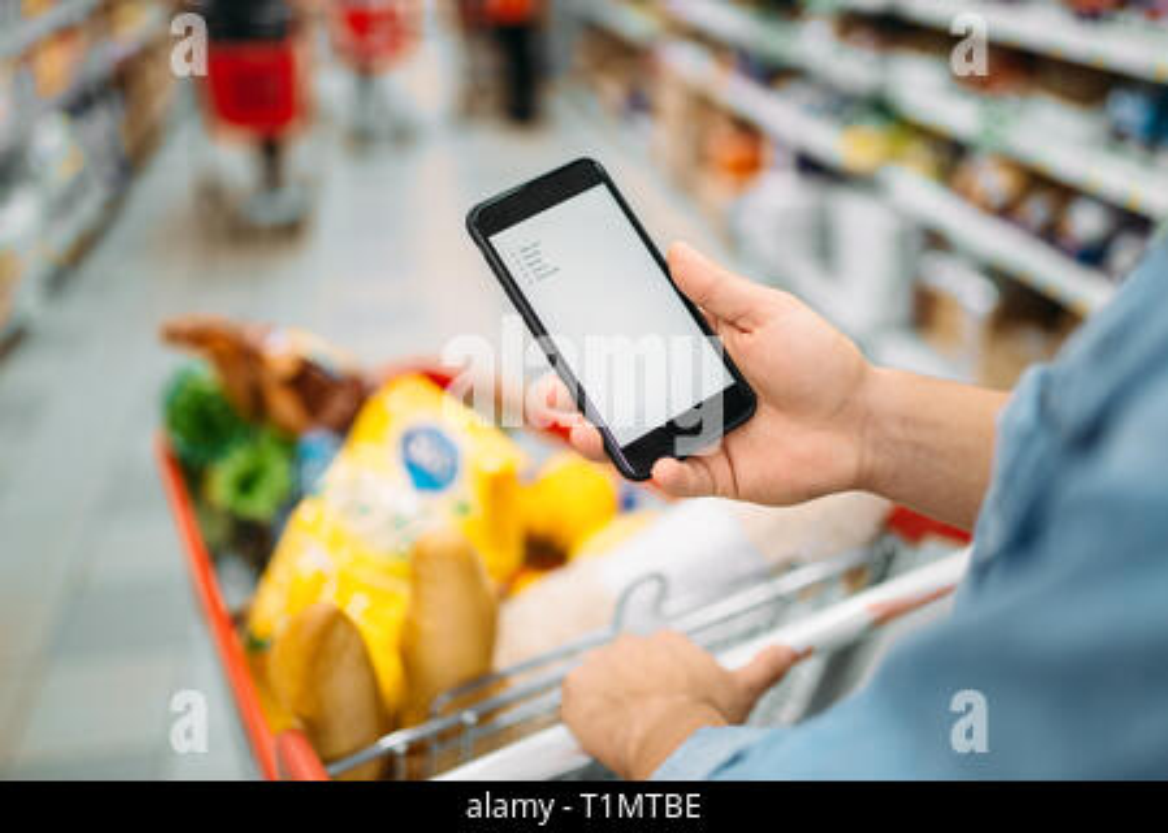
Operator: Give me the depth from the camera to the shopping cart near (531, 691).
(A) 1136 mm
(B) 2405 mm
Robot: A
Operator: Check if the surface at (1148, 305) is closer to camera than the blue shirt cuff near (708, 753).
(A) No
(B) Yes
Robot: B
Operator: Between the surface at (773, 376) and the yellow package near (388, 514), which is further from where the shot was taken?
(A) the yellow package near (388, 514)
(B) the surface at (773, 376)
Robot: A
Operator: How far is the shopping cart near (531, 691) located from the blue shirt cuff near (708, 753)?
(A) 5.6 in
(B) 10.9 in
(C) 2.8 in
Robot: B
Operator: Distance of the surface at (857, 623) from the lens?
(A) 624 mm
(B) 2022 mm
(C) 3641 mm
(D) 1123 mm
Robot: D
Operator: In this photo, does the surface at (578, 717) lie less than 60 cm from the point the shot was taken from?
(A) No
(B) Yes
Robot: A
